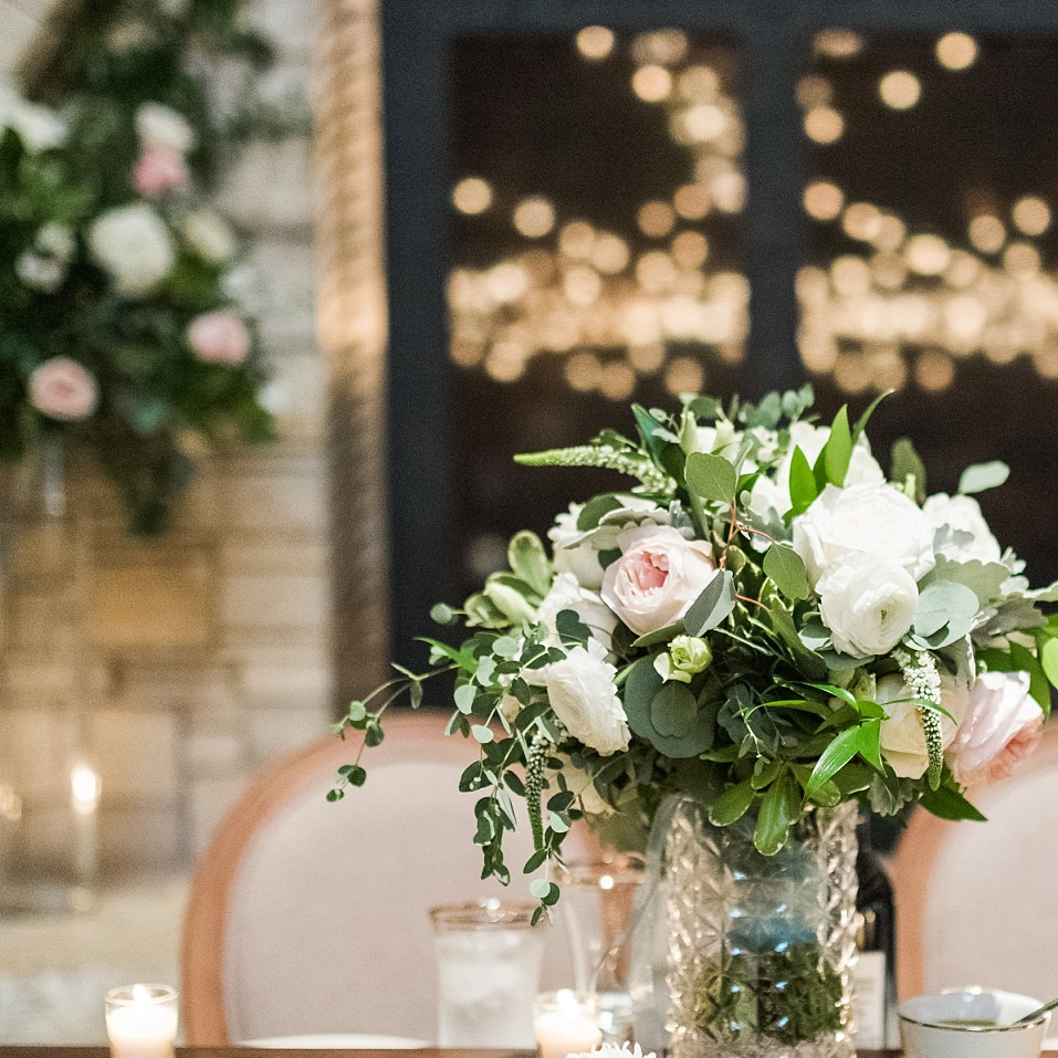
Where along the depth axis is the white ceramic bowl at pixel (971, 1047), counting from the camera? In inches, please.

69.8 inches

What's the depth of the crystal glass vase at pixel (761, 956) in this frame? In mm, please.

1729 millimetres

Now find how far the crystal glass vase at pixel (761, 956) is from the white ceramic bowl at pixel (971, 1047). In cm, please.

17.1 centimetres

